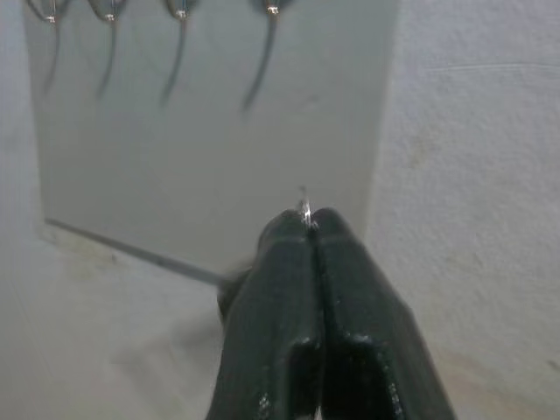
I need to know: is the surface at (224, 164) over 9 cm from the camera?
Yes.
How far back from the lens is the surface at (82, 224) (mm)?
Roughly 265 mm.
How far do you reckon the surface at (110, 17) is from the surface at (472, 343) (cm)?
Roughly 26.2 cm.
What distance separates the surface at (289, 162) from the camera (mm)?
Roughly 177 mm.
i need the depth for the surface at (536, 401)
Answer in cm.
Roughly 15.4 cm.
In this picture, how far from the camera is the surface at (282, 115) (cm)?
Roughly 17.4 cm.
